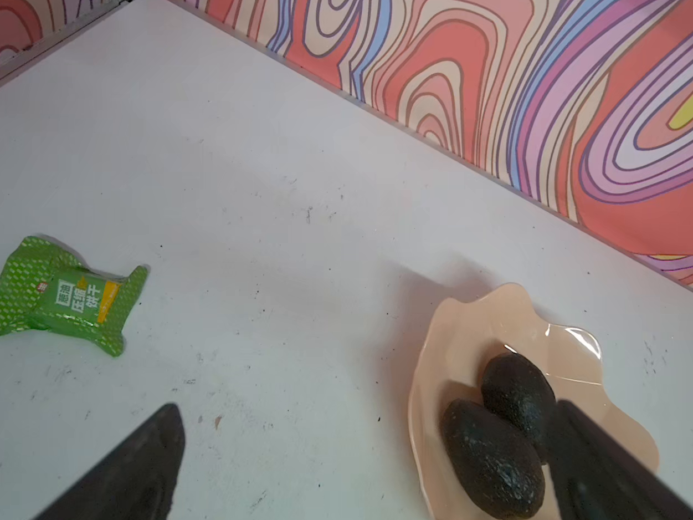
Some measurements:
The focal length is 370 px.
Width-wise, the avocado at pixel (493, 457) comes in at 62 mm.
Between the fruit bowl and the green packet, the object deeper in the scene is the fruit bowl.
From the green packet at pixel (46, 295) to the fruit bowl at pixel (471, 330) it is 352 mm.
